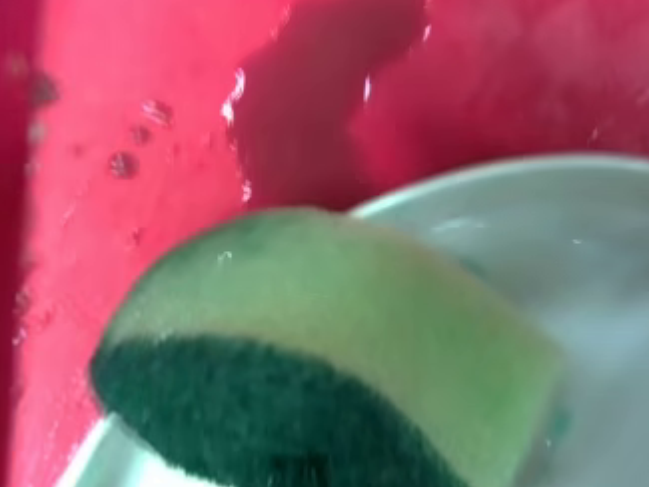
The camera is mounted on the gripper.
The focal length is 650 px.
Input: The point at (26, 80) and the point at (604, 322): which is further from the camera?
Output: point at (604, 322)
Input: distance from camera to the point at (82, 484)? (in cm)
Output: 12.8
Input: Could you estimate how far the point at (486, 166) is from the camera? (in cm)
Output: 12.7
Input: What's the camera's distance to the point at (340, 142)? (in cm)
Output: 12.3
